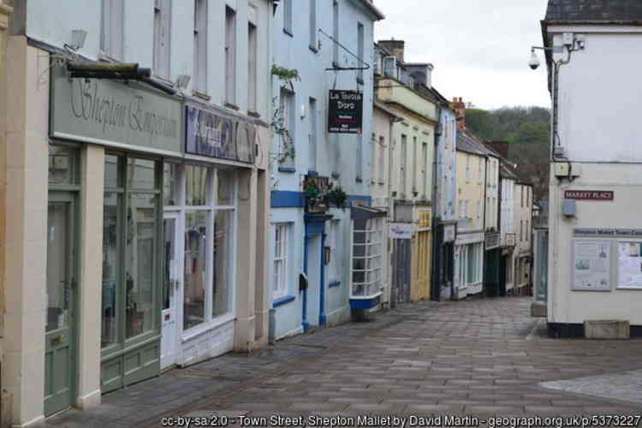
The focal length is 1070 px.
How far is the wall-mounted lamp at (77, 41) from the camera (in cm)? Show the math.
Endpoints: (81, 29), (72, 50)
Real span ≈ 23.6 cm
Span in the image = √((81 − 72)² + (50 − 29)²) = 23 px
Distance from the camera = focal length × real span / span in the image = 1070 × 23.6 / 23 = 1097.9 cm
